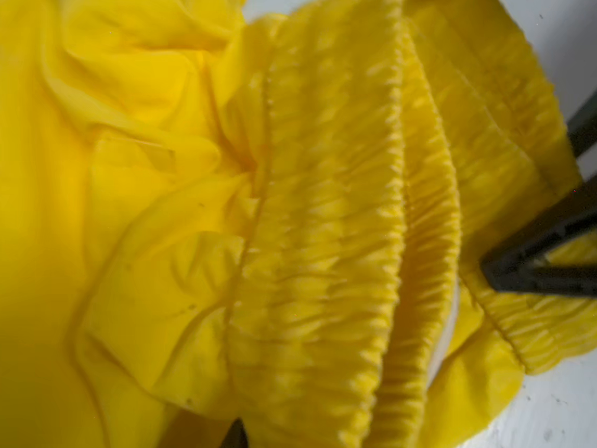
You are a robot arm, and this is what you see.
Operator: Could you estimate how far pixel (547, 132) is from the camera (m)? Tell me briefly.
Robot: Looks like 0.13 m.
Operator: In three-dimensional space, how far apart are pixel (192, 80) and pixel (355, 129) (m)? Tell me briefly.
Robot: Just about 0.10 m.
Operator: in the picture how much farther away pixel (100, 335) is than pixel (355, 129)
(in m) Tell me briefly.
Robot: 0.03 m behind.
Operator: Estimate, in the real 3D scene, the distance from pixel (290, 152) to pixel (338, 81). (in m) Tell me briefly.
Robot: Best guess: 0.02 m.
Operator: Find out if pixel (338, 81) is farther than 0.2 m from the camera
(yes/no)
Robot: no
Operator: For pixel (192, 80) and pixel (290, 152), how much farther from the camera is the first (m)? Answer in a sentence.
Robot: Depth difference is 0.06 m.
